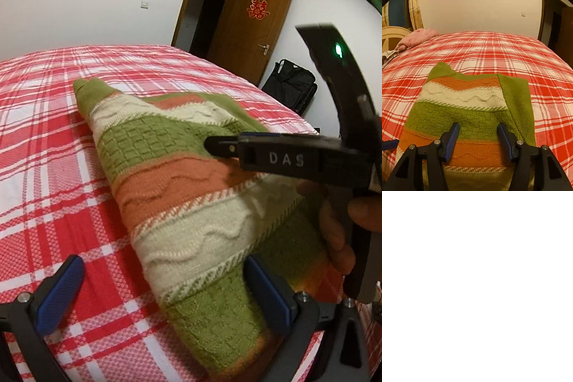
Query: Tell me whether point <64, 340> is closer to the camera than the black bag near <293, 82>. True or false?
Result: true
Query: If I drew a straight line from point <64, 340> to the black bag near <293, 82>, how long would it be?
Result: The black bag near <293, 82> lies at a distance from point <64, 340> of about 2329 mm.
Query: how far away is point <281, 77> from the camera in this shot
Result: Point <281, 77> has a depth from the camera of 1722 mm.
